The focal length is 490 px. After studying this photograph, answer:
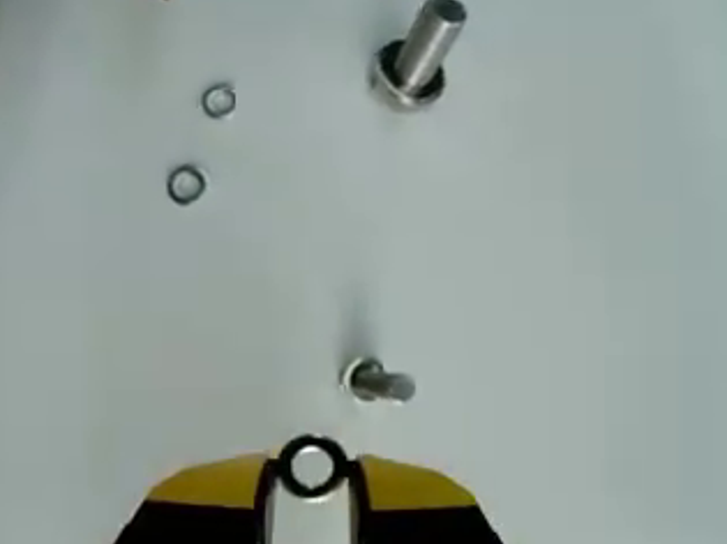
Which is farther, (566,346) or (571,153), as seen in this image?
(571,153)

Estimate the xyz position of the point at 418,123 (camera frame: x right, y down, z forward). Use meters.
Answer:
(0.029, -0.075, 0.241)

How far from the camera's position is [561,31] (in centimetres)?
28.2

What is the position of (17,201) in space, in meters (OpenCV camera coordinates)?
(-0.161, -0.032, 0.187)

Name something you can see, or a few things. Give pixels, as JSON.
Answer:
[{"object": "held washer", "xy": [310, 469]}]

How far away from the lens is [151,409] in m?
0.188

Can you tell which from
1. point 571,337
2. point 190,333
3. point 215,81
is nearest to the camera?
point 190,333

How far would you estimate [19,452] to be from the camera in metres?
0.169

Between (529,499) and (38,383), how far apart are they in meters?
0.241

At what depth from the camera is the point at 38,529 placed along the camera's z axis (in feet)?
0.540

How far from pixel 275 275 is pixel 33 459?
14.1cm

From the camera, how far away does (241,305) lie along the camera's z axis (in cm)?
20.5

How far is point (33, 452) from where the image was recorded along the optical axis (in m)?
0.171

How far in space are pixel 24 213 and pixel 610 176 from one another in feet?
1.047

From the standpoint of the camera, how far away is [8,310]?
17.9 centimetres

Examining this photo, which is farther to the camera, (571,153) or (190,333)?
(571,153)

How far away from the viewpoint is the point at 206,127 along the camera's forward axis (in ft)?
0.705

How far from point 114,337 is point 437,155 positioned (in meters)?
0.175
